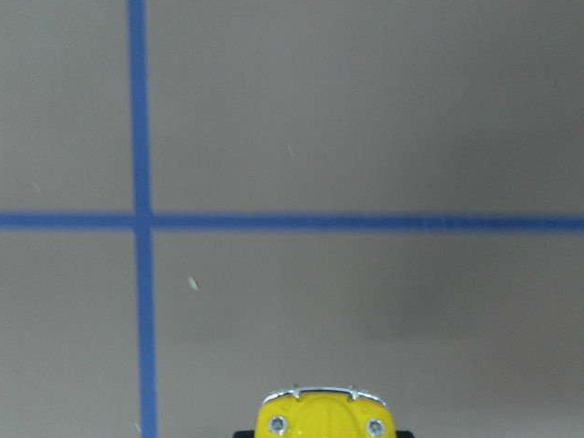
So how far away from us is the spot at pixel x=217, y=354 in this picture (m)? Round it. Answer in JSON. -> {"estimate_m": 0.26}
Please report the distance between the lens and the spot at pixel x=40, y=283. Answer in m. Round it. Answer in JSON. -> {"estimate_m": 0.26}
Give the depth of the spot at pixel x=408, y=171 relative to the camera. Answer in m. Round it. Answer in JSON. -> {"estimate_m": 0.26}
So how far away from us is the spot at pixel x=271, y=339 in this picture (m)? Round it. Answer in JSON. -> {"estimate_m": 0.26}
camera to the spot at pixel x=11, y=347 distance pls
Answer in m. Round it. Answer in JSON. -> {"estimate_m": 0.26}
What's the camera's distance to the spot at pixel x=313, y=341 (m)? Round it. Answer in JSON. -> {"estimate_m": 0.26}
